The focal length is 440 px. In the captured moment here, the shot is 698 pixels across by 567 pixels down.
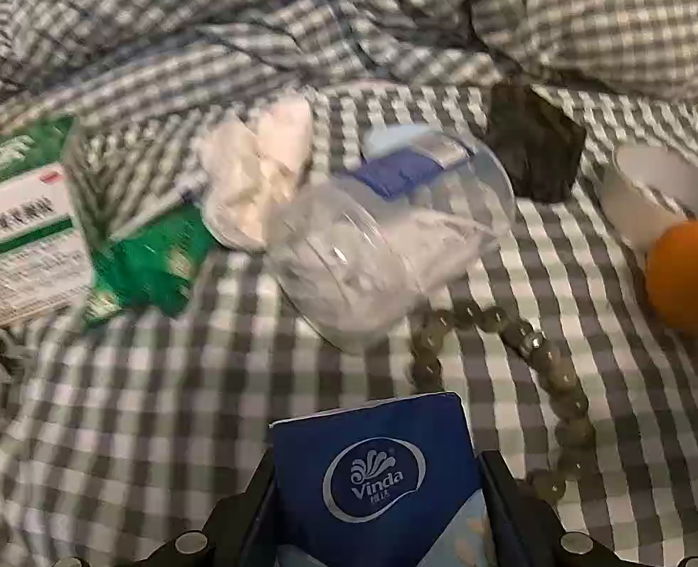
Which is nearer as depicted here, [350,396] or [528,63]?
[350,396]

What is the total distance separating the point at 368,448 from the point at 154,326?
12.5cm

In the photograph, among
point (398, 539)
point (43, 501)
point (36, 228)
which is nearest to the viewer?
point (398, 539)

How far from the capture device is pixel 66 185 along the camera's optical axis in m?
0.167

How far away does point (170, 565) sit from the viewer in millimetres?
64

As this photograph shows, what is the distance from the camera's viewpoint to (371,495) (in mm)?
93

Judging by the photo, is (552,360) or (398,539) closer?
(398,539)

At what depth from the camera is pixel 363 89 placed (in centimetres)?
32.7

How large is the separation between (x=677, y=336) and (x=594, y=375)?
0.180 ft

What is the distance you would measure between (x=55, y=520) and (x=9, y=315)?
0.118 m

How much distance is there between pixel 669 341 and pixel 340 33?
328 millimetres

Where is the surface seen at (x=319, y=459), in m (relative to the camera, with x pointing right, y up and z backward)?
(-0.008, -0.042, -0.099)

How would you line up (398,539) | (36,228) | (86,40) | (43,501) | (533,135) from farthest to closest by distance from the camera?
(86,40) > (533,135) > (36,228) > (43,501) > (398,539)

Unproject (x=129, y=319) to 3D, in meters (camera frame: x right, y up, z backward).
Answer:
(-0.103, -0.014, -0.186)

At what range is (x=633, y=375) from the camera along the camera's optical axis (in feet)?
0.481

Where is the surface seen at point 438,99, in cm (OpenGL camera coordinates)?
(6.5, 14.2, -30.9)

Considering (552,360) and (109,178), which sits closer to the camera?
(552,360)

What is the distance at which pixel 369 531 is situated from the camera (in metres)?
0.087

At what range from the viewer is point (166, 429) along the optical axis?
0.150 meters

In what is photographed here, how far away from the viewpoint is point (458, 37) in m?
0.325

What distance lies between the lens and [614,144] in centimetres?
26.8

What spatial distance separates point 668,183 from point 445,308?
19.3cm

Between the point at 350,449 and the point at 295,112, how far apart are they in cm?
17.9
